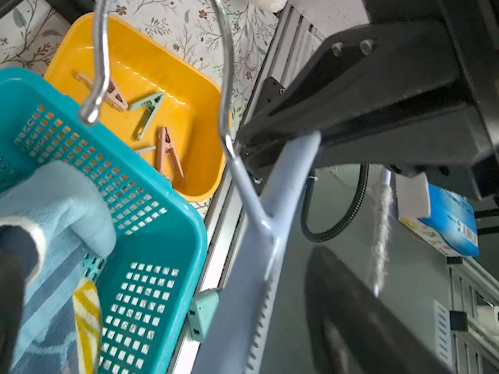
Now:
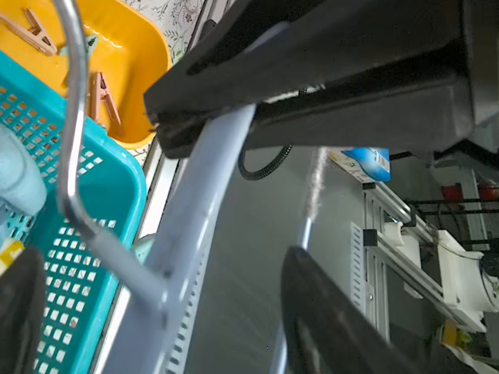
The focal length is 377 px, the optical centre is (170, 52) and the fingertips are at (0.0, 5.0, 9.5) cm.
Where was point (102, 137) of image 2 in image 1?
[167, 188]
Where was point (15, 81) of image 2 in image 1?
[93, 134]
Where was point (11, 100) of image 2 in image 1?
[90, 151]
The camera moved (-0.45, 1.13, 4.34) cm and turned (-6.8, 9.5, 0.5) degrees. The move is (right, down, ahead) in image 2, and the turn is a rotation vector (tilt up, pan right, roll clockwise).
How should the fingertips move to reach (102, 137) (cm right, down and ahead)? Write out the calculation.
Match in image 1: (167, 188)
Lens distortion: small
With the camera's turn undone = (167, 188) rotated by (6.8, -9.5, -0.5) degrees = (106, 141)
Shift in x = 106 - 102 = 4 px, too small to triangulate
Estimated depth ≈ 34.0 cm
Right of the camera ≈ -6.1 cm
Down from the camera ≈ 7.1 cm
From the fingertips = (right, down, depth) - fingertips = (-6.1, 7.1, 34.0) - (0.0, 5.0, 9.5) = (-6.1, 2.1, 24.5) cm
Between the fingers? no
